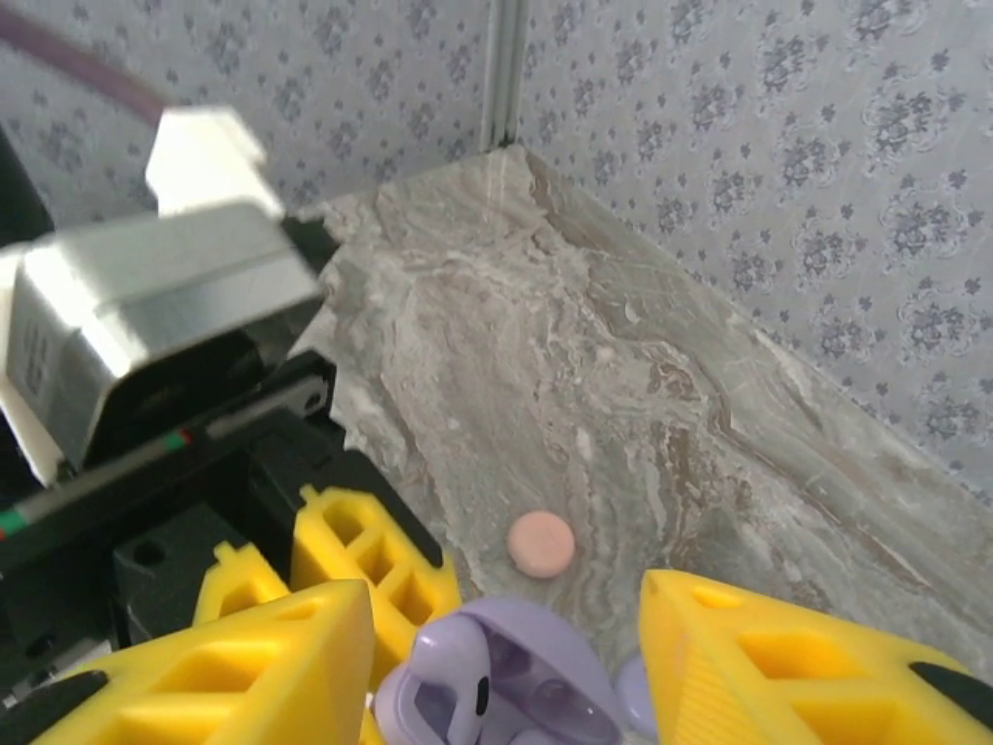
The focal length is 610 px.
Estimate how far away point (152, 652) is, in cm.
6.8
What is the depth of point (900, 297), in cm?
53.1
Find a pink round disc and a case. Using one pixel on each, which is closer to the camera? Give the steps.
Pink round disc: at (542, 544), depth ≈ 44.0 cm
Case: at (536, 693), depth ≈ 13.1 cm
Comparison: 13.1 < 44.0
Closer to the camera: case
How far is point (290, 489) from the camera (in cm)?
14.4
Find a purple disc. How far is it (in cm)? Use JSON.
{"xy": [635, 694], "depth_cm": 37.9}
